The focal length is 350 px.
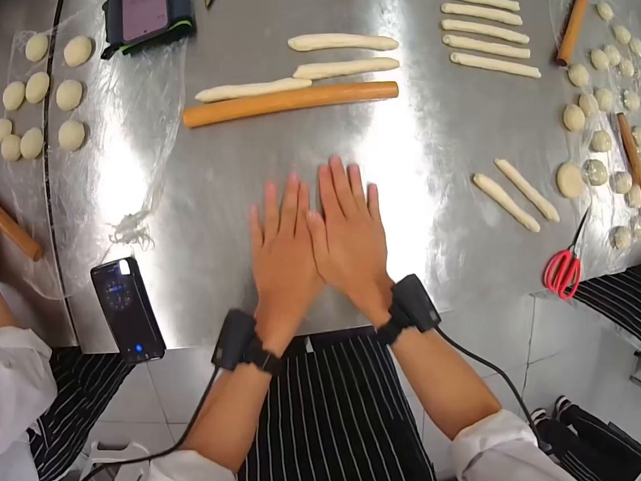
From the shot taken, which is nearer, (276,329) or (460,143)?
(276,329)

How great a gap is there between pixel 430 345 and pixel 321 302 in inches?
7.51

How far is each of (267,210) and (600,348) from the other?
2.19 metres

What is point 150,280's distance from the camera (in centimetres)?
220.4

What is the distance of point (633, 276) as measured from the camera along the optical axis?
2.352 ft

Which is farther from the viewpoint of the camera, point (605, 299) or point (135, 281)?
point (605, 299)

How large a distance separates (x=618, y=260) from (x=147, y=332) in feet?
3.05

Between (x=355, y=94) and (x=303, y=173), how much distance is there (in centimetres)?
13.4

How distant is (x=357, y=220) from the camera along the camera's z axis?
468mm

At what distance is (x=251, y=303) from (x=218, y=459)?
0.23 meters

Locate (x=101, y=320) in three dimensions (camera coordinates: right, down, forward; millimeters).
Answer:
(-344, 120, 459)

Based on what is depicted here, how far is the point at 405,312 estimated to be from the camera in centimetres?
39.8

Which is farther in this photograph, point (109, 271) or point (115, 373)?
point (115, 373)

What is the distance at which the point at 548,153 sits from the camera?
1.695 feet

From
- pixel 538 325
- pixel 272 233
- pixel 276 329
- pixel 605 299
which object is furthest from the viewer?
pixel 538 325

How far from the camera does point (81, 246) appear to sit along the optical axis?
0.45 m

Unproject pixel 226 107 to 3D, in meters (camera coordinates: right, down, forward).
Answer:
(-0.131, -0.185, 0.449)

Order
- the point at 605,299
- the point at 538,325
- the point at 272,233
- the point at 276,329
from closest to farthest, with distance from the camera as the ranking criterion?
the point at 276,329, the point at 272,233, the point at 605,299, the point at 538,325

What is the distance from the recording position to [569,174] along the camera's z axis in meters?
0.52

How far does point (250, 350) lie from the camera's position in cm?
39.0

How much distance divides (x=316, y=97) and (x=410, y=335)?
335 millimetres

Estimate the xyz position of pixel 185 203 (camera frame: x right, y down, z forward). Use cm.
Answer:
(-19.1, -5.3, 46.9)

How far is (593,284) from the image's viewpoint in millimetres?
748
